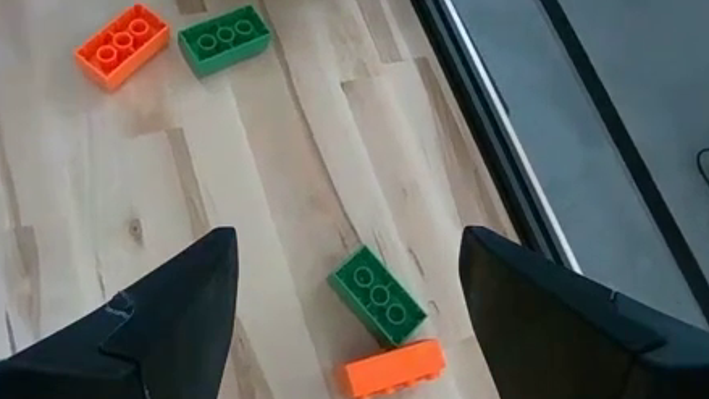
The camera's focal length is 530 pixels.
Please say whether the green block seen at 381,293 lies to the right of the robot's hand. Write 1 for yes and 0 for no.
1
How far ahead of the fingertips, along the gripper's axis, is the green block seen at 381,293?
8.1 inches.
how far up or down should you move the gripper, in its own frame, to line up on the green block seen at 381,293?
6.0 inches down.
